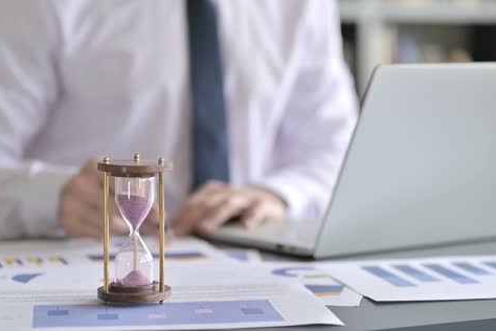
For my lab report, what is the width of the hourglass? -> 0.042 m.
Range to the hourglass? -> 0.960 m.
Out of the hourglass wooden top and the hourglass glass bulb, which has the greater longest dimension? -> The hourglass glass bulb.
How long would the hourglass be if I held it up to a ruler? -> 0.100 m.
